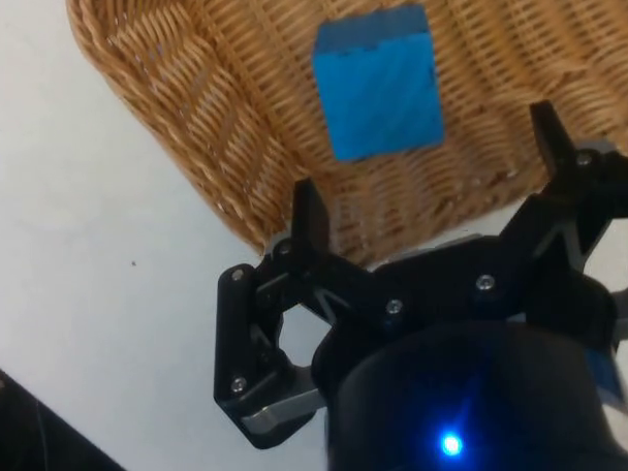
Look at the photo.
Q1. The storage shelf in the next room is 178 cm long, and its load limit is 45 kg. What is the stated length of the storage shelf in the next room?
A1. The storage shelf is stated to be 178 cm long.

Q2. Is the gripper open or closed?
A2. The gripper is open.

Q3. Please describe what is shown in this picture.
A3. A black two-fingered gripper is positioned beside a brown wicker basket containing a blue block, with a pale surface beneath.

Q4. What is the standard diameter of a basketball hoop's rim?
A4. A standard basketball rim has an inner diameter of about 45.7 cm (18 inches).

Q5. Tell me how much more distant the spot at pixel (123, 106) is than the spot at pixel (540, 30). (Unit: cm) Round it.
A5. In this image, the spot at pixel (123, 106) is behind the spot at pixel (540, 30) by roughly 6 cm.

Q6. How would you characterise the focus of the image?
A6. Slightly soft and blurry.

